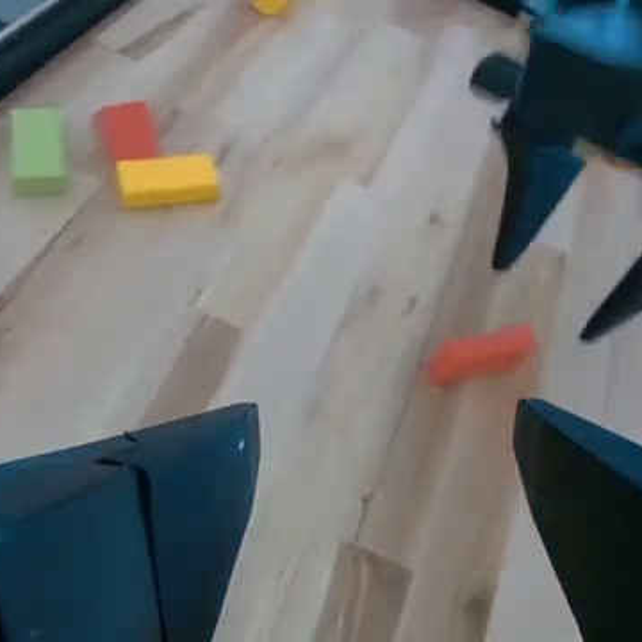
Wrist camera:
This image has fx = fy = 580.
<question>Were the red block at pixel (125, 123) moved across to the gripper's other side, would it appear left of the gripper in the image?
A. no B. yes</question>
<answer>A</answer>
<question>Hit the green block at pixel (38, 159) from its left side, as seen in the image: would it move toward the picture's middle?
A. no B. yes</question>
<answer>B</answer>
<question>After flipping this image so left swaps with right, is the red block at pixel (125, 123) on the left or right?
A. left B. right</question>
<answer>B</answer>
